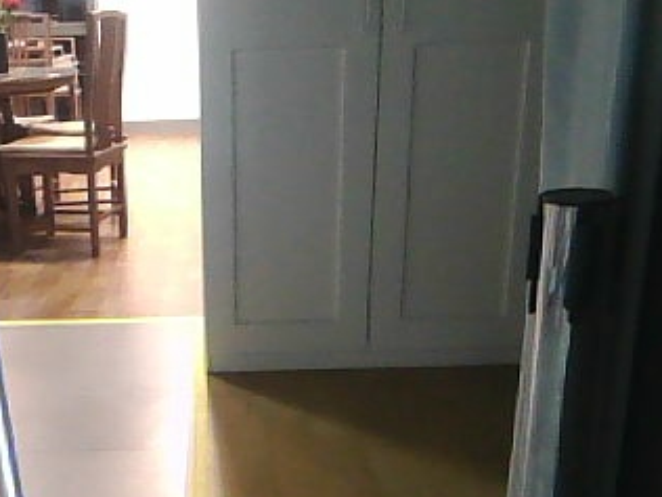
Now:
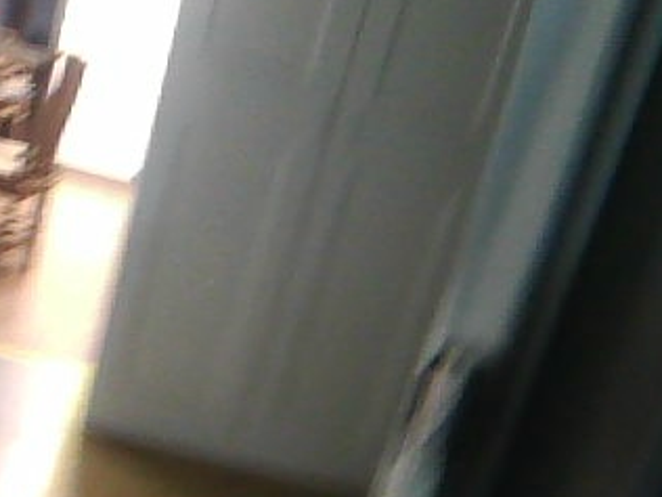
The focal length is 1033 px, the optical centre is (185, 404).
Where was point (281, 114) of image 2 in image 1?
[328, 5]
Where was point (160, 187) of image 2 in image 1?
[224, 123]
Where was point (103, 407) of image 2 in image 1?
[224, 352]
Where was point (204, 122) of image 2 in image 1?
[253, 38]
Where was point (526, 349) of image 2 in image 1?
[639, 168]
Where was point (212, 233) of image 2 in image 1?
[290, 147]
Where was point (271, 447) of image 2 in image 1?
[404, 344]
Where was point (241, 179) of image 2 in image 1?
[305, 84]
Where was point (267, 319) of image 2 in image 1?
[367, 218]
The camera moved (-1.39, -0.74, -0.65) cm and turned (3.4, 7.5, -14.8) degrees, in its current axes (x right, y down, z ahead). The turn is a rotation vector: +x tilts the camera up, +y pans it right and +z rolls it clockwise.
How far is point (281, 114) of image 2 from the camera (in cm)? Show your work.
Match in image 1: (328, 5)
Lens distortion: small
Corrected for the turn = (328, 5) rotated by (-3.4, -7.5, 14.8) degrees = (278, 109)
Parallax in y = 109 − 114 = -5 px, too small to triangulate
Depth by eye ≈ 277.4 cm
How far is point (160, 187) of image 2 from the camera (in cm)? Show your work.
Match in image 1: (224, 123)
Lens distortion: small
Corrected for the turn = (224, 123) rotated by (-3.4, -7.5, 14.8) degrees = (152, 189)
Parallax in x = 152 − 160 = -8 px, too small to triangulate
Depth by eye ≈ 281.2 cm
